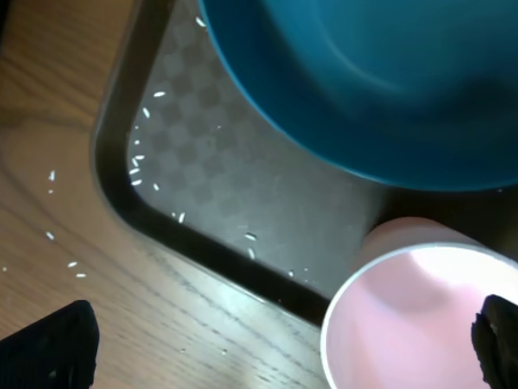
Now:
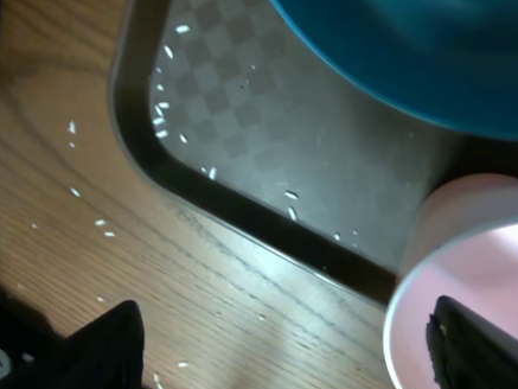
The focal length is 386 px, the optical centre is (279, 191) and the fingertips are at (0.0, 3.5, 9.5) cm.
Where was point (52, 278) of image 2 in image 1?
[18, 321]
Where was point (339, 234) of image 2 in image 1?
[293, 271]
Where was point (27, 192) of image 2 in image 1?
[1, 236]
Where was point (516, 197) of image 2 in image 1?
[428, 233]
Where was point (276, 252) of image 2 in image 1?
[236, 286]
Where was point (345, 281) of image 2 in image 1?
[298, 313]
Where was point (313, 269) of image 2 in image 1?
[269, 302]
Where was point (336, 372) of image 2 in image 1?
out of view
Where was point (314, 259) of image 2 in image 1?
[270, 292]
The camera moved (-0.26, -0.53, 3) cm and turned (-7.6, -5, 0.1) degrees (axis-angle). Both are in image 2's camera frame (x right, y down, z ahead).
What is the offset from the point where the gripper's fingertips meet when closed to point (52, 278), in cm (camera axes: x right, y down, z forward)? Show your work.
Match in image 1: (18, 321)
Lens distortion: small
Corrected for the turn = (18, 321) rotated by (7.6, 5, -0.1) degrees = (72, 261)
Shift in x = 72 - 52 = 20 px
Pixels from centre = 72 - 279 = -207 px
Depth = (focal length * move right - pixels from centre * move ahead) / shift = (386 * (-0.26) - (-207) * 3) / 20 = (-100.36 - (-621)) / 20 = 520.64 / 20 = 26.0 cm
Right of the camera ≈ -15.4 cm
Down from the camera ≈ 5.9 cm
From the fingertips = (right, down, depth) - fingertips = (-15.4, 5.9, 26.0) - (0.0, 3.5, 9.5) = (-15.4, 2.4, 16.5) cm
Would closing now pinch that exact spot? no
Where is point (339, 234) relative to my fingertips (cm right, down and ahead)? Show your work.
Match in image 1: (293, 271)
Lens distortion: small
Corrected for the turn = (293, 271) rotated by (7.6, 5, -0.1) degrees = (326, 219)
Shift in y = 219 - 234 = -15 px
Pixels from centre = 219 - 191 = 28 px
Depth = (focal length * move down - pixels from centre * move ahead) / shift = (386 * (-0.53) - 28 * 3) / (-15) = (-204.58 - 84) / (-15) = -288.58 / (-15) = 19.2 cm
Right of the camera = (x - centre x) * depth / focal length = (339 - 279) * 19.2 / 386 = 3.0 cm
Down from the camera = (y - centre y) * depth / focal length = (234 - 191) * 19.2 / 386 = 2.1 cm
From the fingertips = (right, down, depth) - fingertips = (3.0, 2.1, 19.2) - (0.0, 3.5, 9.5) = (3.0, -1.4, 9.7) cm
Would closing now pinch that exact spot? no
